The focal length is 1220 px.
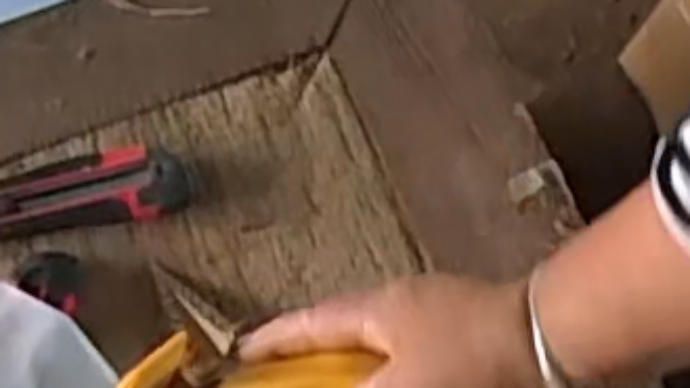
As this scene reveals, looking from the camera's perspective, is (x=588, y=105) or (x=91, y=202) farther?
(x=588, y=105)

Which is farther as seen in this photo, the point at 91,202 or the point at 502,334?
the point at 91,202

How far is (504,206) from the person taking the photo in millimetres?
651

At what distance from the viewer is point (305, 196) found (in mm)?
653

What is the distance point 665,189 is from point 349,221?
0.251 m

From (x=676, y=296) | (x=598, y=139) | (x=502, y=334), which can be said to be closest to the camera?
(x=676, y=296)

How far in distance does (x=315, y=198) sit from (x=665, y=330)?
26.2 cm

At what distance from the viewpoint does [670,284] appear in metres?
0.422

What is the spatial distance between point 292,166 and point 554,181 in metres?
0.140

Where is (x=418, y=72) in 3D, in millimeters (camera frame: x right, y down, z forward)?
(41, -68, 689)

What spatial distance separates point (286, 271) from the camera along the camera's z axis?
639 mm

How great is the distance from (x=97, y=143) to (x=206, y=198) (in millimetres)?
67

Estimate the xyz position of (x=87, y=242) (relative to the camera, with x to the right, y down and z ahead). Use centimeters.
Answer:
(-13.5, 2.5, 63.3)

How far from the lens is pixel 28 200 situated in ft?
2.069

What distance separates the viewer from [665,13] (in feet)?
4.006

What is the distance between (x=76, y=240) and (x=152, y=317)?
0.057 m

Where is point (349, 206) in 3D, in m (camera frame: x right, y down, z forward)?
(0.002, 0.007, 0.654)

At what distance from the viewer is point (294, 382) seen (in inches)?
19.34

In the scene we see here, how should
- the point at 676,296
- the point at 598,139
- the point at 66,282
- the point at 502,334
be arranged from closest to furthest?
the point at 676,296 → the point at 502,334 → the point at 66,282 → the point at 598,139

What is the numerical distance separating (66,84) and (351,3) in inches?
6.53

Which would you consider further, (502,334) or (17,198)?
(17,198)

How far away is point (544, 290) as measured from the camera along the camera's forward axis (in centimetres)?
44.6

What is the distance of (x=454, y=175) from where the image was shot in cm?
65.0
